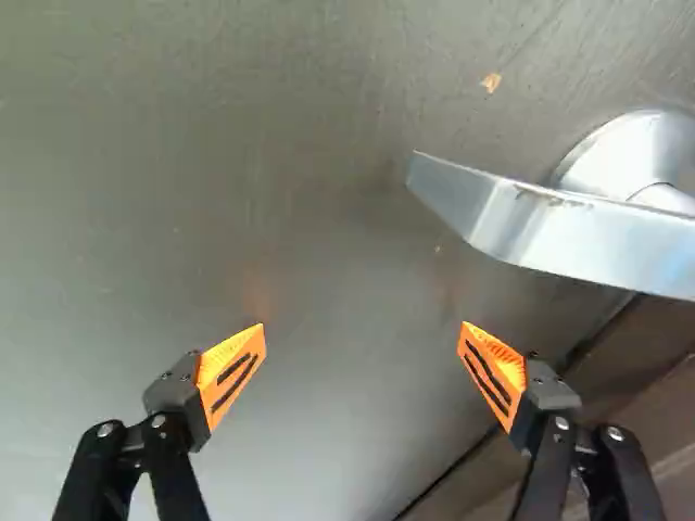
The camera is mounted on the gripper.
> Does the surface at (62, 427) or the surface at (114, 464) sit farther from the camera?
Looks like the surface at (62, 427).
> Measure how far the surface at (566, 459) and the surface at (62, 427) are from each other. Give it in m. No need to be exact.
It's about 0.32 metres.
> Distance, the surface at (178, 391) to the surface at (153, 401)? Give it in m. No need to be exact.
~0.01 metres
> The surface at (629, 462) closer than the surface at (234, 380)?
yes
